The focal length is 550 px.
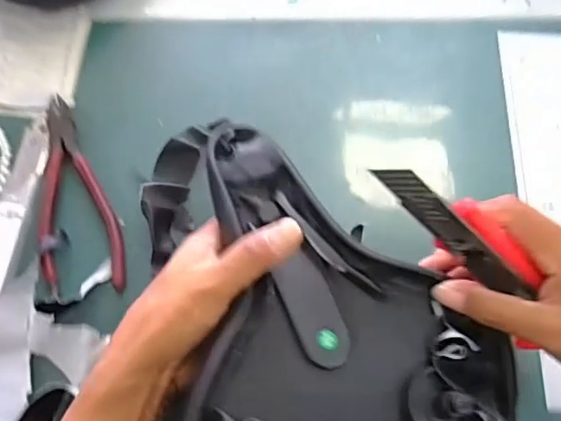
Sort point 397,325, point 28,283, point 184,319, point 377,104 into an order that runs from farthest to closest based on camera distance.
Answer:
1. point 377,104
2. point 28,283
3. point 397,325
4. point 184,319

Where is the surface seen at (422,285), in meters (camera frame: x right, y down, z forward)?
(0.080, 0.043, 0.315)

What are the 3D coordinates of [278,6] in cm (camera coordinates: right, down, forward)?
(-0.2, -17.2, 46.7)

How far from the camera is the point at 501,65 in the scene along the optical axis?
0.46 metres

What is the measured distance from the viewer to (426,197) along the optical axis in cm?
26.2

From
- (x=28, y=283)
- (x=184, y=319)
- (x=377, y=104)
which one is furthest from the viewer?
(x=377, y=104)

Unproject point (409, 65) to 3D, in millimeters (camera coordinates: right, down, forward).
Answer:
(104, -118, 458)

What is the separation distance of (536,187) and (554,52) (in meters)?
0.12

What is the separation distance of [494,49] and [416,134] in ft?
0.37

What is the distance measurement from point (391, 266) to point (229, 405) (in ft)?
0.39

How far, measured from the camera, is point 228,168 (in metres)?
0.34

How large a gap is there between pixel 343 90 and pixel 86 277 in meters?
0.24

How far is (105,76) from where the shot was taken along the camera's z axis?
1.412 feet

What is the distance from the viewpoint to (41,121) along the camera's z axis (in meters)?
0.41

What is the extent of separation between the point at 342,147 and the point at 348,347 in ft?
0.55

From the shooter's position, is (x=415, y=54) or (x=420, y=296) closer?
(x=420, y=296)

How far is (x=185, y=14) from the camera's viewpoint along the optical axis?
0.47 m

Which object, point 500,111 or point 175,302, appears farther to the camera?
point 500,111

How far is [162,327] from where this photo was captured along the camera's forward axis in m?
0.28

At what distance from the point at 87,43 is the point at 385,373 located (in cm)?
34.3

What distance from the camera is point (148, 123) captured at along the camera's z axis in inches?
16.55

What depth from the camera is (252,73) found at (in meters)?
0.44

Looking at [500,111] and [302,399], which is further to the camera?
[500,111]
